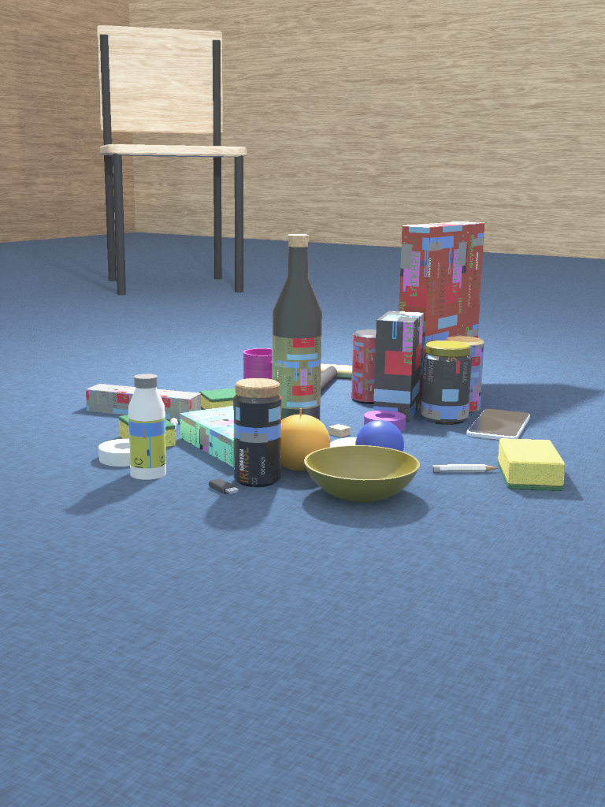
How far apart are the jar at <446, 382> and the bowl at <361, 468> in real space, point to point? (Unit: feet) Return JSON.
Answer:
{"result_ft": 1.1}
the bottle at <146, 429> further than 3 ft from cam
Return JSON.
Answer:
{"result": true}
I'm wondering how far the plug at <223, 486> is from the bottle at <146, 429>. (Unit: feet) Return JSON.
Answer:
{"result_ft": 0.4}
